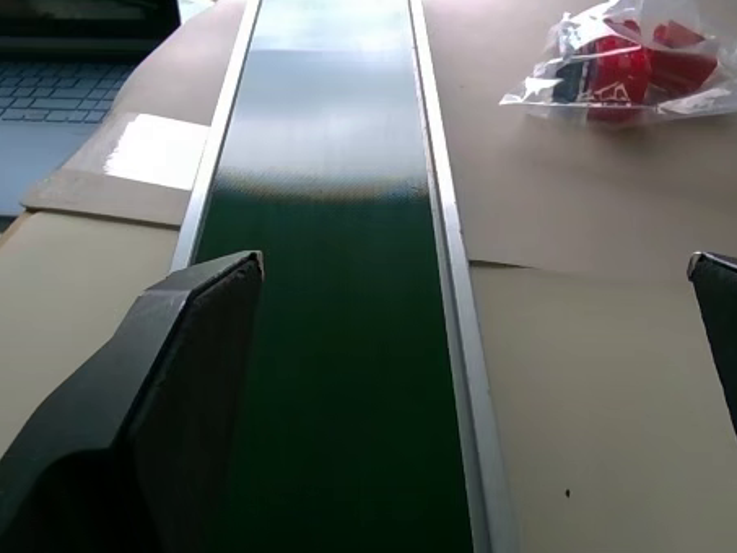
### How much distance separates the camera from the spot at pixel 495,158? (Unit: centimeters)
34.4 centimeters.

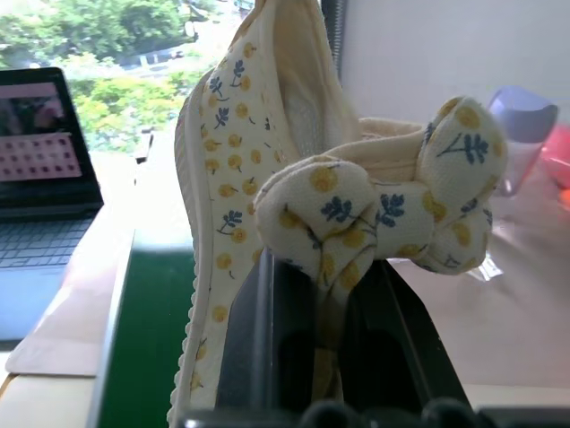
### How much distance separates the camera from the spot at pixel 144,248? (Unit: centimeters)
34.9 centimeters.

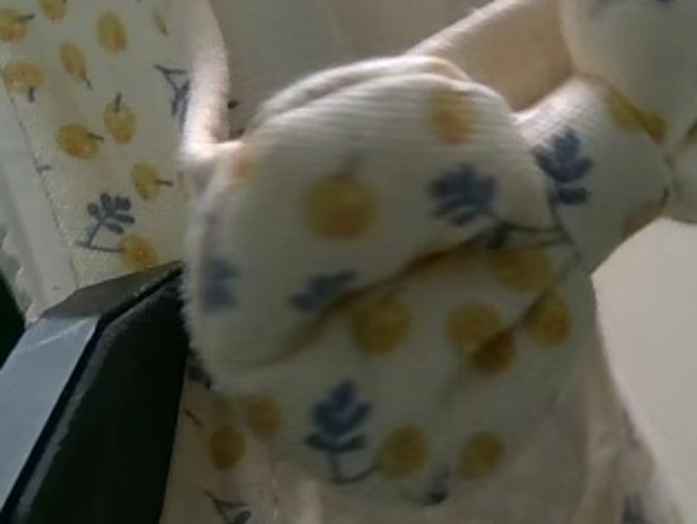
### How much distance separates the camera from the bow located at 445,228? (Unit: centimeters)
7.2 centimeters.

